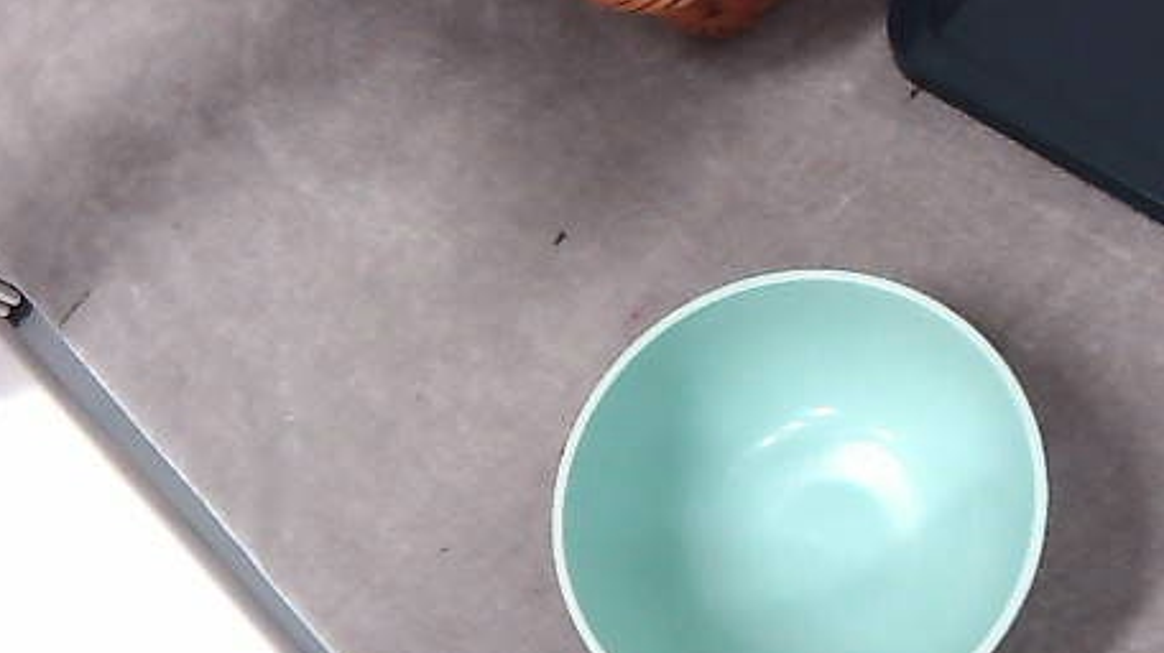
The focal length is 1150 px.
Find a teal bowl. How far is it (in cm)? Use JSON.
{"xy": [800, 488], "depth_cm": 33.2}
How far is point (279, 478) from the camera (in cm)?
40.2
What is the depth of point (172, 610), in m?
0.403
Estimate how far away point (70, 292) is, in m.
0.468
